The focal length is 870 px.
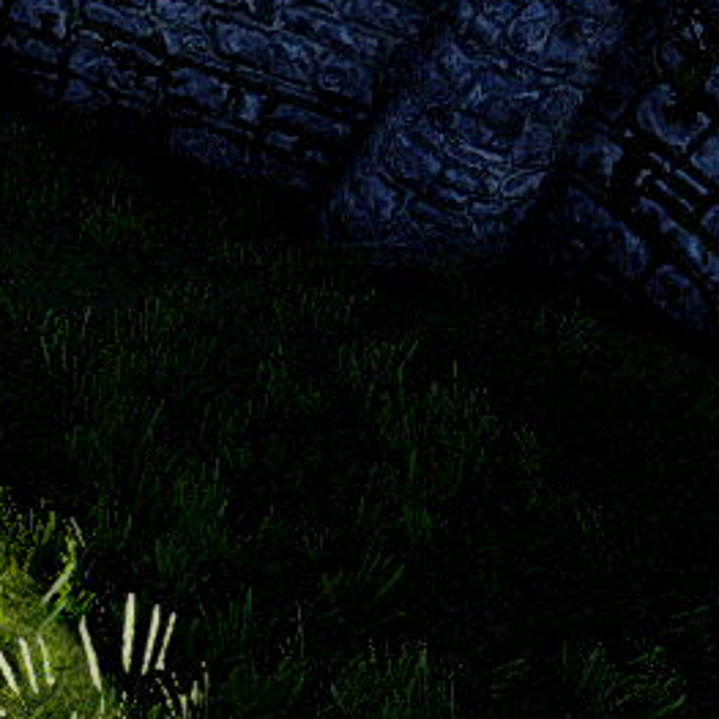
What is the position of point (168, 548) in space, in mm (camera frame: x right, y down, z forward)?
(-1304, 1247, 5738)

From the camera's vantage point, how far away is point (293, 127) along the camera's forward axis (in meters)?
11.7

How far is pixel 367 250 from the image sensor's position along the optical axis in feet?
35.2

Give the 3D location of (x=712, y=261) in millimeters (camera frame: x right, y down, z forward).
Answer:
(3478, -1048, 9877)

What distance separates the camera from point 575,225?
35.9ft

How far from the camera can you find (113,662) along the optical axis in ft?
17.0

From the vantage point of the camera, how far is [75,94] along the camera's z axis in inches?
460

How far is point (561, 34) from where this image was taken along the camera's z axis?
9328 millimetres

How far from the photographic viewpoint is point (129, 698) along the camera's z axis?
16.6ft

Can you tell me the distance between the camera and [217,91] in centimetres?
1142

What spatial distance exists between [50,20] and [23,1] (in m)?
0.43

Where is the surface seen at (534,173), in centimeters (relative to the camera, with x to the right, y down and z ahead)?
(183, -209, 1022)

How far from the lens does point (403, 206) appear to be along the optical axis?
10315 millimetres
